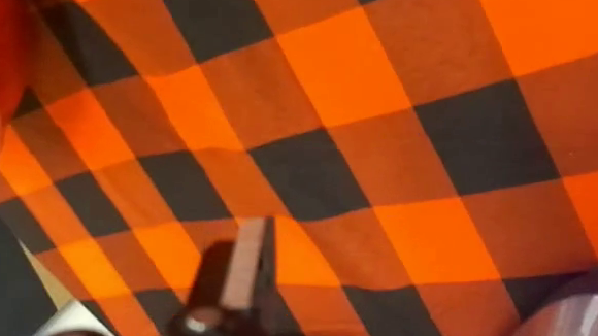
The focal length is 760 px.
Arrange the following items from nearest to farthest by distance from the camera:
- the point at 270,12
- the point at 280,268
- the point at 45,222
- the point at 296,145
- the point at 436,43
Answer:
the point at 436,43 < the point at 270,12 < the point at 296,145 < the point at 280,268 < the point at 45,222

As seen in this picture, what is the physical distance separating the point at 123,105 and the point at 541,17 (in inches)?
8.05

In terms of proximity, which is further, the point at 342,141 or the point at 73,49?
the point at 73,49

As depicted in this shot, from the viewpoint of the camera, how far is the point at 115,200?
1.338ft

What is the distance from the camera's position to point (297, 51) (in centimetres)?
27.6

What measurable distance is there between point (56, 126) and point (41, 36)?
0.183 ft

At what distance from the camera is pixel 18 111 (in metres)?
0.406

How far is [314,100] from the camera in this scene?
28.7 cm

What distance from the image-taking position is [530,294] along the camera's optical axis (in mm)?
286

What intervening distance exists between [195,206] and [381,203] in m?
0.110

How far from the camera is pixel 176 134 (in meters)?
0.345

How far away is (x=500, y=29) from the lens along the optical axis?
22.8cm

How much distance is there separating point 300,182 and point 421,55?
0.300 ft

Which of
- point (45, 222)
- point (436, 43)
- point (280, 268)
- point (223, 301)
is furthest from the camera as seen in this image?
point (45, 222)

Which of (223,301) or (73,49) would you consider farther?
(73,49)

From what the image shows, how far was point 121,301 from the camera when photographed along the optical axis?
1.558 feet

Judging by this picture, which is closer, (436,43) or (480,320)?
(436,43)

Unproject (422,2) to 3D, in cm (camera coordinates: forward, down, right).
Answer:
(23.7, -5.3, 3.9)

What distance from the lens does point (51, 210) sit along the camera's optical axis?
0.452m

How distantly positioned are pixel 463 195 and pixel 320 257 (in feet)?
0.295

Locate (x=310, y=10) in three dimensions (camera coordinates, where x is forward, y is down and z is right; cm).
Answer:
(26.3, -5.5, 0.4)

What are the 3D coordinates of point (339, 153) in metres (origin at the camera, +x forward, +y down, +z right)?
(0.297, -0.006, 0.016)

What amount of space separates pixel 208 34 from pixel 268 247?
0.169m
